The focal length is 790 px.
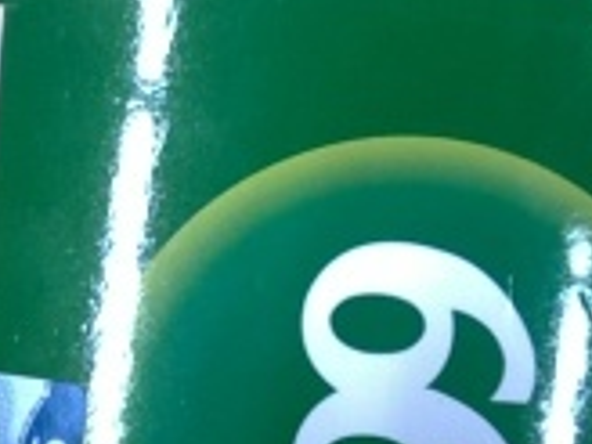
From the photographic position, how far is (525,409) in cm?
7.0

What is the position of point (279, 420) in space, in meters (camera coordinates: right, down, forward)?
(-0.002, 0.018, 0.069)

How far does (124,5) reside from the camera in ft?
0.24

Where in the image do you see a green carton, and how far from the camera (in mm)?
[402,341], 70 mm

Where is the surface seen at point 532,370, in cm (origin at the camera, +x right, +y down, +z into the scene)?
(2.1, 1.3, 7.0)

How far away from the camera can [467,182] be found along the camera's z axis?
0.236ft

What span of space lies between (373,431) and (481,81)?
33 mm

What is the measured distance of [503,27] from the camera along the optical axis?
0.07 m

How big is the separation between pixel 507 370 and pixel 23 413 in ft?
0.14

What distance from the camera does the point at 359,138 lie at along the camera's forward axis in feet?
0.24

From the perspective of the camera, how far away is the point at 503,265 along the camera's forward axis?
7.1 cm

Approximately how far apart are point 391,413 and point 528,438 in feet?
0.04

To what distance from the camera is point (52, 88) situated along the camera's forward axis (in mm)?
73

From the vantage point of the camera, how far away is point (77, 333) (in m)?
0.07
